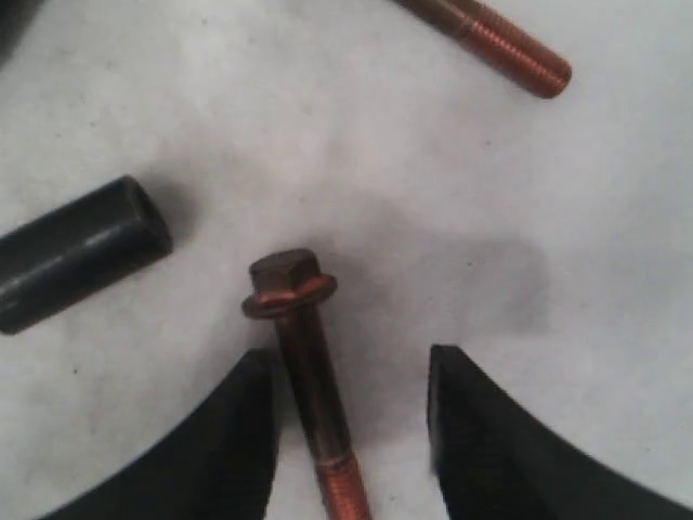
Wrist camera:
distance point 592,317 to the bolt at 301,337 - 3.0 inches
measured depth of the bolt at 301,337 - 4.4 inches
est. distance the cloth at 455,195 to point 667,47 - 2.6 inches
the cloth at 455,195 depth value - 5.0 inches
